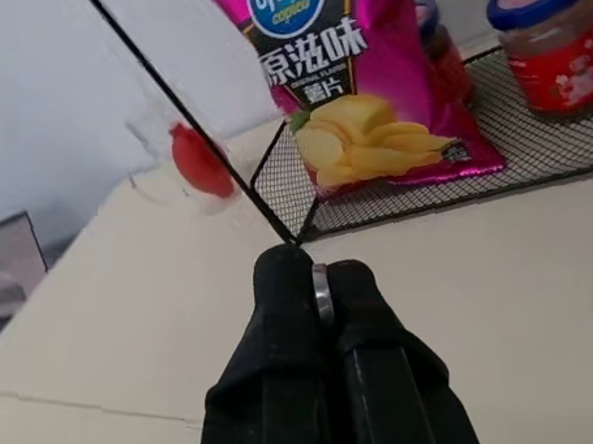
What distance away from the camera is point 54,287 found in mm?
682

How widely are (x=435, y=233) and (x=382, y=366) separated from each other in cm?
27.9

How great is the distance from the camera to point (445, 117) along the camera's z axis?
0.33 meters

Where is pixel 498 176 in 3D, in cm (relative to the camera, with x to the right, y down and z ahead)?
(12.7, -2.8, 33.3)

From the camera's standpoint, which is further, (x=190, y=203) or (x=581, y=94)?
(x=190, y=203)

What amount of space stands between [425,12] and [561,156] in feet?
0.47

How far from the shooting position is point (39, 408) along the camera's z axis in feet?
1.51

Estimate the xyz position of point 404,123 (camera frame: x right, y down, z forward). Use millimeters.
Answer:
(66, -60, 323)

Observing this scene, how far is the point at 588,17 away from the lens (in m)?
0.30

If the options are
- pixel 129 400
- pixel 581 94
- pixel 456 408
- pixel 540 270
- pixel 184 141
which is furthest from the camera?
pixel 184 141

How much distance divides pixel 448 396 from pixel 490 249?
24.6cm

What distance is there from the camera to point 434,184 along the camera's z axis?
1.191 feet

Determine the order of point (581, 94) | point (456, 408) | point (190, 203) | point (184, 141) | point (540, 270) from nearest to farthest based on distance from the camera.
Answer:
point (456, 408) < point (540, 270) < point (581, 94) < point (184, 141) < point (190, 203)

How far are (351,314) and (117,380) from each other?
394 millimetres

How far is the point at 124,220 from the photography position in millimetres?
708

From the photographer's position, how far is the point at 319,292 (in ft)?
0.29

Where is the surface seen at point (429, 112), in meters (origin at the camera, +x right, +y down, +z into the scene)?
(0.080, -0.066, 0.320)

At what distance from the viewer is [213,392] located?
66 millimetres

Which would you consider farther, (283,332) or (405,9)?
(405,9)

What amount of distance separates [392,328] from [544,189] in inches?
10.71

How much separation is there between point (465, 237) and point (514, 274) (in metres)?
0.04

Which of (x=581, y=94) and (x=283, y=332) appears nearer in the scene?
(x=283, y=332)

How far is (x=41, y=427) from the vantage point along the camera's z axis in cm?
43.2
